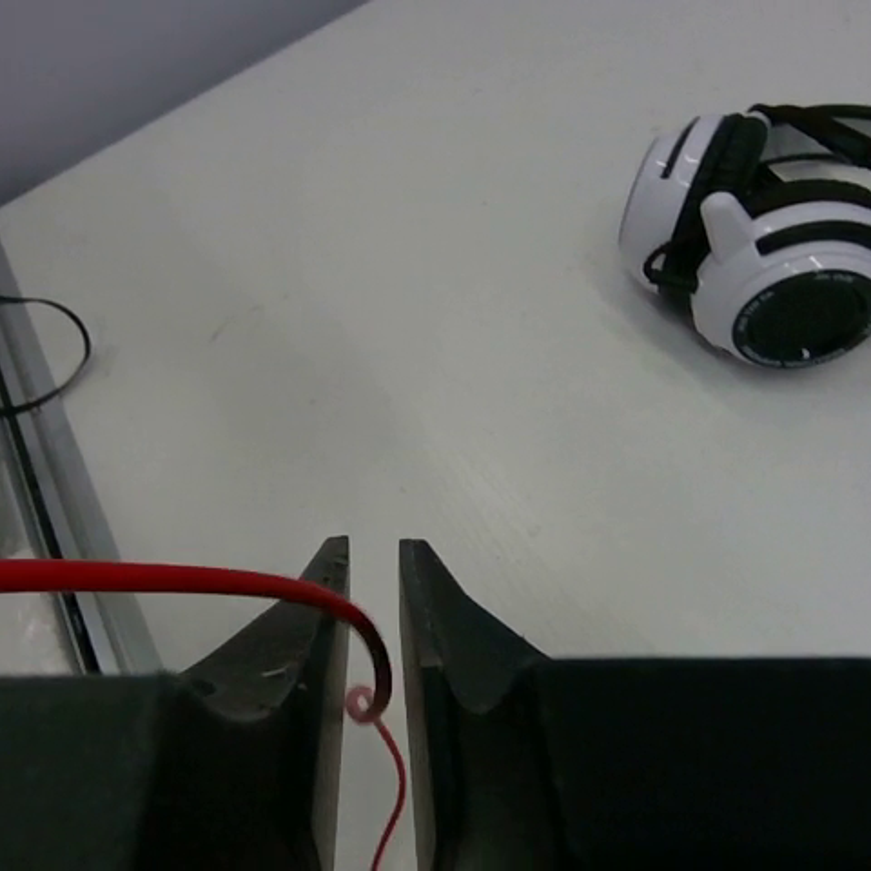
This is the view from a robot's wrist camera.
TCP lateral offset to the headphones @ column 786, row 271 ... 19 centimeters right
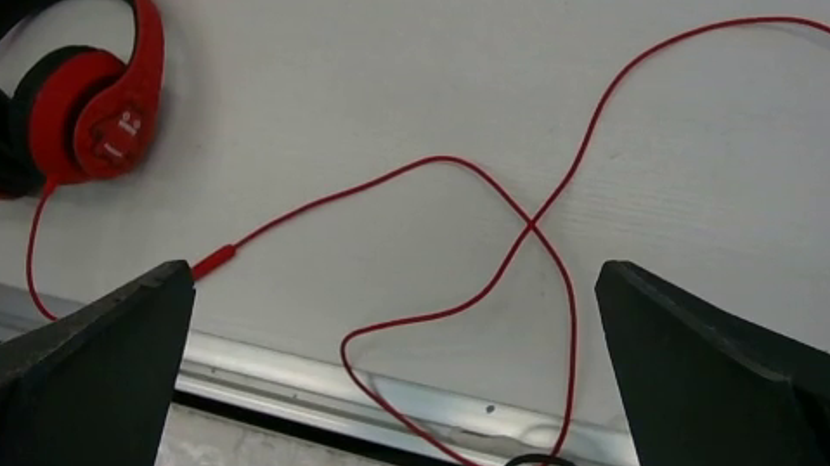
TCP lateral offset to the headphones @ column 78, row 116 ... 19 centimeters left
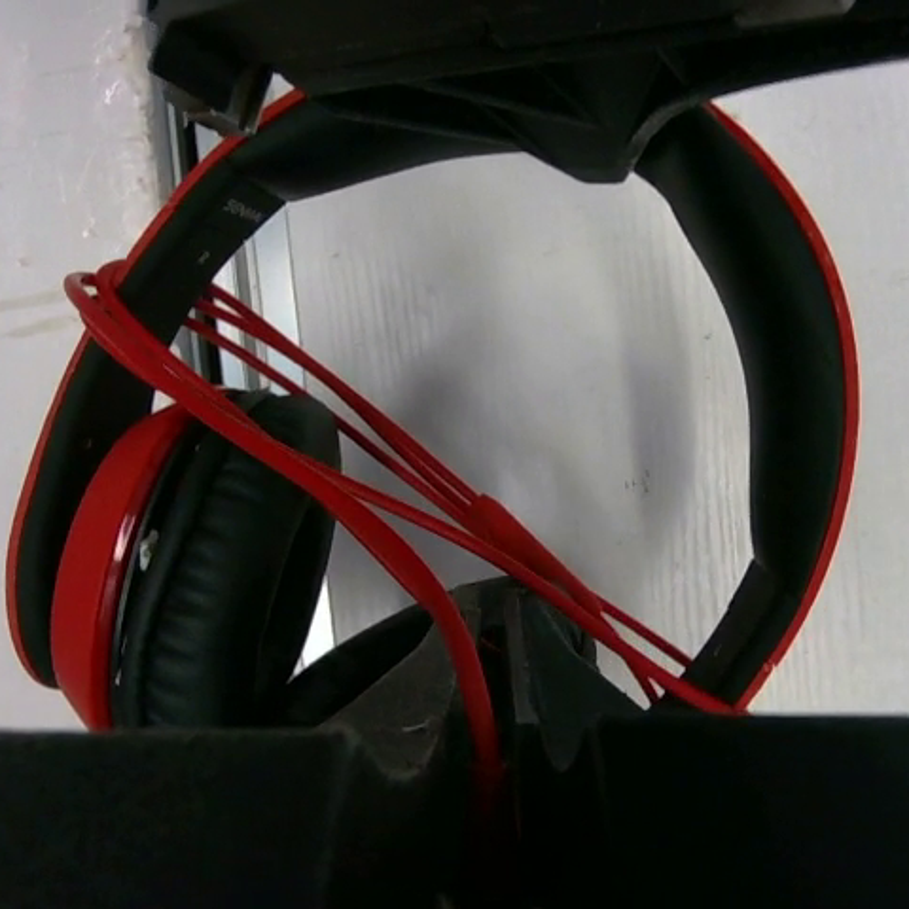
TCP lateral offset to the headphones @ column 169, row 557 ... 6 centimeters left
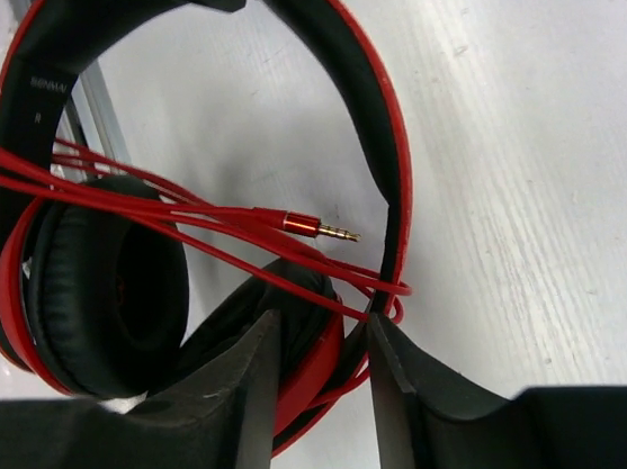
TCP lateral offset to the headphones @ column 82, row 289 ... 9 centimeters left
